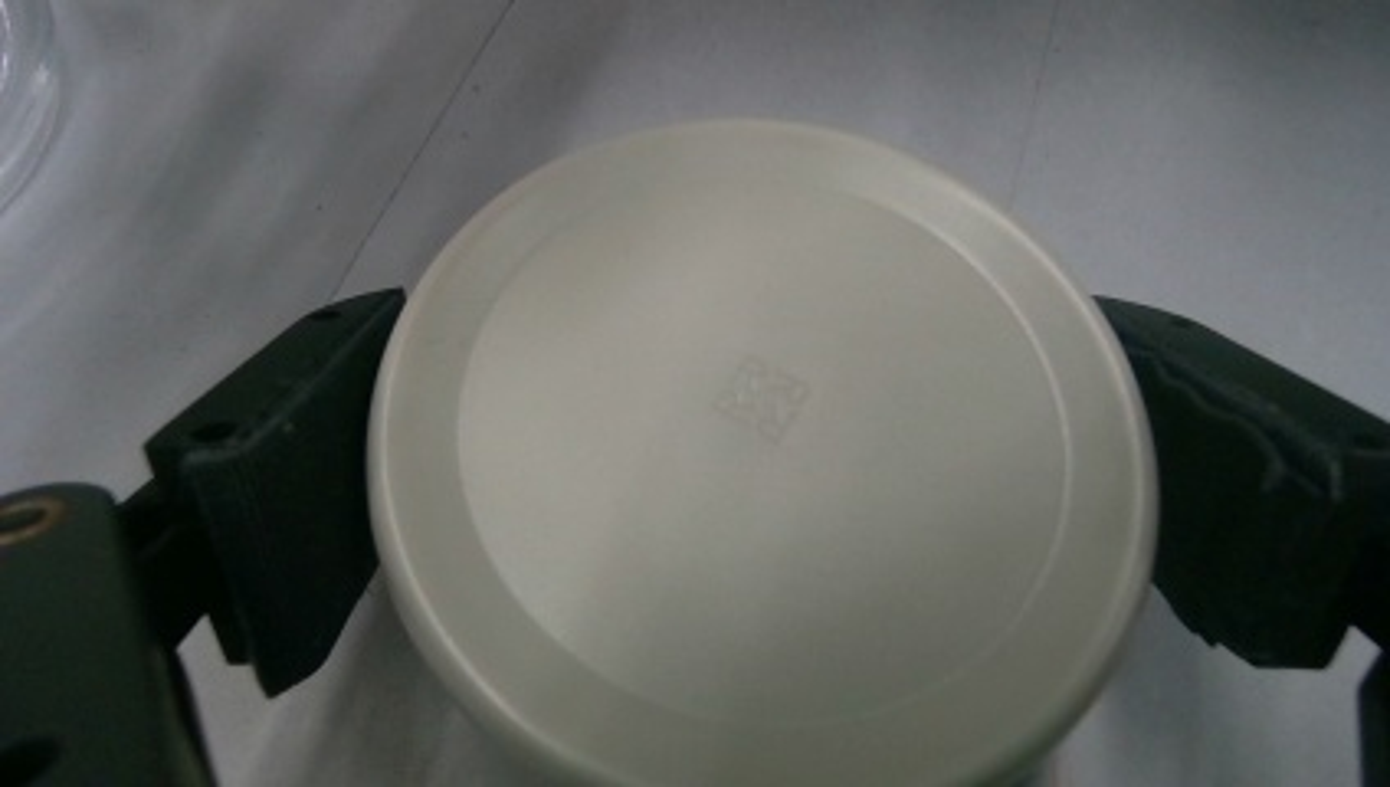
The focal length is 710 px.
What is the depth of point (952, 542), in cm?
6.9
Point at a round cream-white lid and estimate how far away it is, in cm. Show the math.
Position in the image: (762, 450)
Opposite edges: (372, 454), (1149, 454)
Size in the image = 1149 − 372 = 777 px
Physical size ≈ 7.8 cm
Depth = focal length × physical size / size in the image = 710 × 7.8 / 777 = 7.1 cm
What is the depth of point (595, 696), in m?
0.06
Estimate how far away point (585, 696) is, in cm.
6.2
